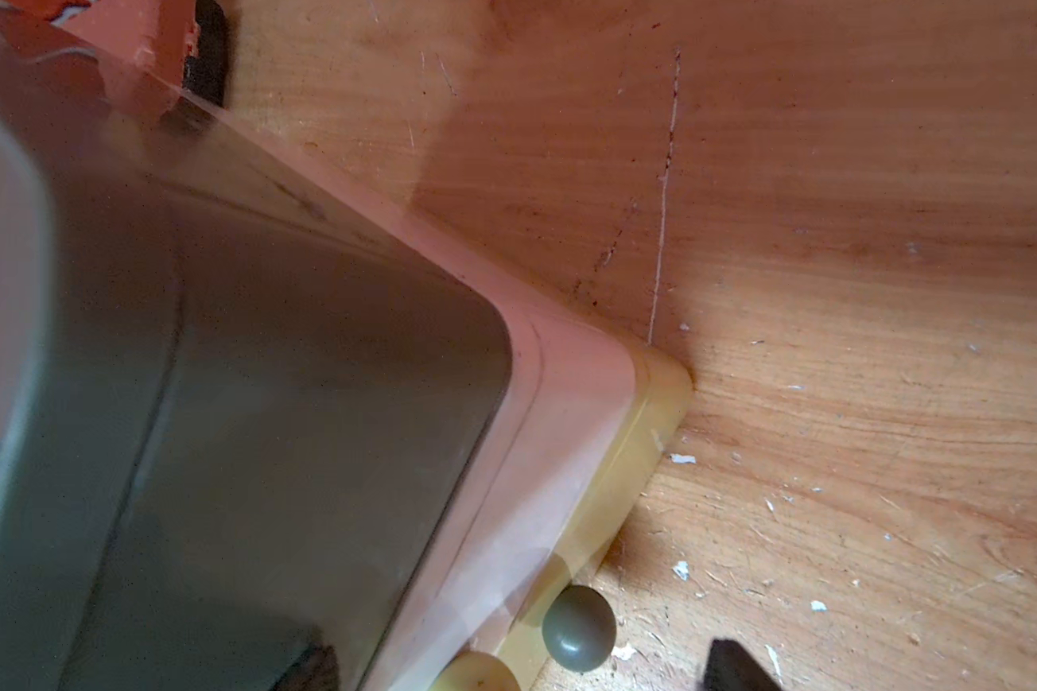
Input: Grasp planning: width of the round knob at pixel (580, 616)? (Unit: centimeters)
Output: 2.7 cm
